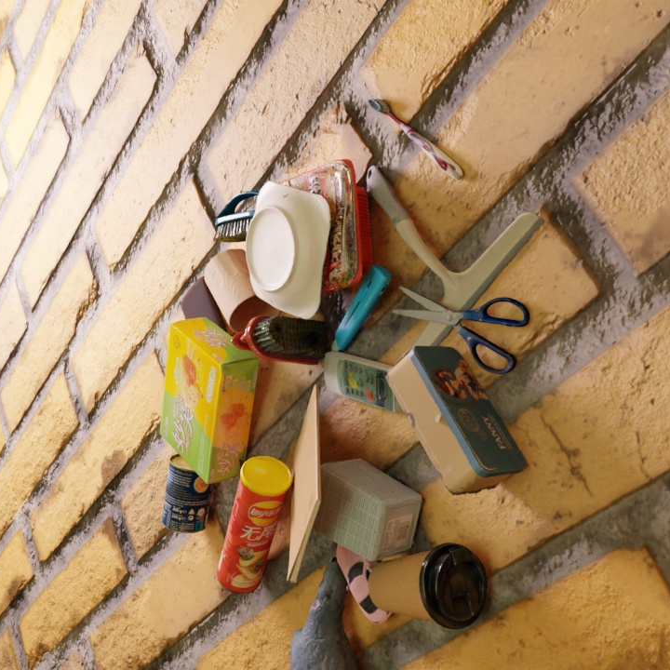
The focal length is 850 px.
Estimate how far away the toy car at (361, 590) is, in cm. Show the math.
Edges: (345, 547), (375, 623)
Real size across the line of sight ≈ 10.5 cm
Apparent size = √((375 − 345)² + (623 − 547)²) = 82 px
Depth = focal length × real size ÷ apparent size = 850 × 10.5 ÷ 82 = 108.8 cm
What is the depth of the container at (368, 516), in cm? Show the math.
Edges: (318, 509), (421, 509)
Real size across the line of sight ≈ 12.7 cm
Apparent size = 421 − 318 = 103 px
Depth = focal length × real size ÷ apparent size = 850 × 12.7 ÷ 103 = 104.8 cm
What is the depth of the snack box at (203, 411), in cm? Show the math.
Edges: (216, 324), (202, 479)
Real size across the line of sight ≈ 24.0 cm
Apparent size = √((216 − 202)² + (479 − 324)²) = 156 px
Depth = focal length × real size ÷ apparent size = 850 × 24.0 ÷ 156 = 130.8 cm
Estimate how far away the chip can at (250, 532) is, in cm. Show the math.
Edges: (272, 456), (229, 590)
Real size across the line of sight ≈ 20.1 cm
Apparent size = √((272 − 229)² + (590 − 456)²) = 141 px
Depth = focal length × real size ÷ apparent size = 850 × 20.1 ÷ 141 = 121.2 cm
